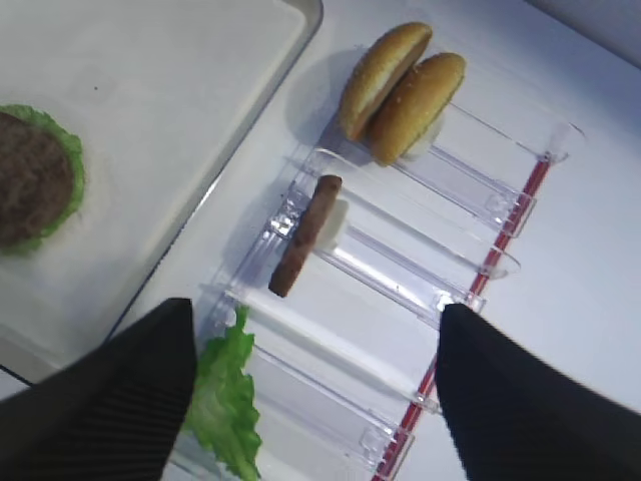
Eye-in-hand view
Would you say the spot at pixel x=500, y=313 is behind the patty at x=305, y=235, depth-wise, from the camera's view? Yes.
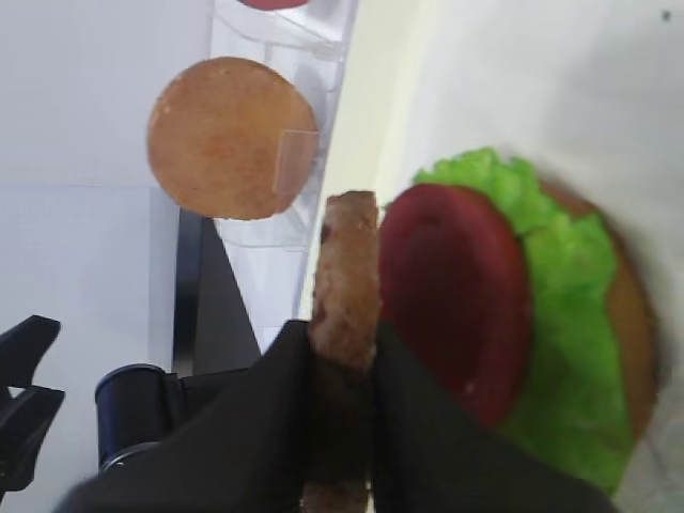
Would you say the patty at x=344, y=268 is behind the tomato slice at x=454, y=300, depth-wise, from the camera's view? No.
